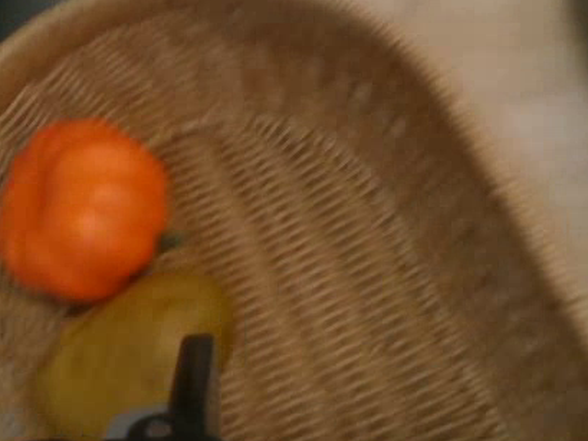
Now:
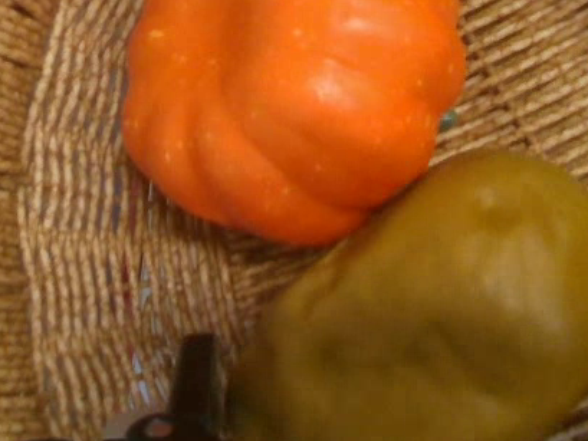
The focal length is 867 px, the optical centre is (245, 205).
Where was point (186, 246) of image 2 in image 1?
[28, 305]
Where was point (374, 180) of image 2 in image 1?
[106, 275]
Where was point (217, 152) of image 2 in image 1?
[30, 255]
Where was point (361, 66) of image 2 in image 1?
[99, 218]
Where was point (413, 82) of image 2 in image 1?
[126, 227]
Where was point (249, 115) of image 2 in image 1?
[45, 238]
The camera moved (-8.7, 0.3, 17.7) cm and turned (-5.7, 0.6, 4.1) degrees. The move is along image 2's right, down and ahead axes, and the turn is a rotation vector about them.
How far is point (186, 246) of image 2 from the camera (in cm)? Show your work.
In image 1: (28, 305)
Lens distortion: small
With the camera's turn undone = (28, 305) rotated by (5.7, -0.6, -4.1) degrees = (25, 234)
Shift in x = 25 - 186 = -161 px
Pixels from centre = 25 - 245 = -220 px
Depth = (focal length * move right - pixels from centre * move ahead) / shift = (867 * (-8.7) - (-220) * 17.7) / (-161) = (-7542.9 - (-3894)) / (-161) = -3648.9 / (-161) = 22.7 cm
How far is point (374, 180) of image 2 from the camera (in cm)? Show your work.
In image 1: (106, 275)
Lens distortion: small
With the camera's turn undone = (106, 275) rotated by (5.7, -0.6, -4.1) degrees = (99, 199)
Shift in x = 99 - 374 = -275 px
Pixels from centre = 99 - 245 = -146 px
Depth = (focal length * move right - pixels from centre * move ahead) / shift = (867 * (-8.7) - (-146) * 17.7) / (-275) = (-7542.9 - (-2584.2)) / (-275) = -4958.7 / (-275) = 18.0 cm
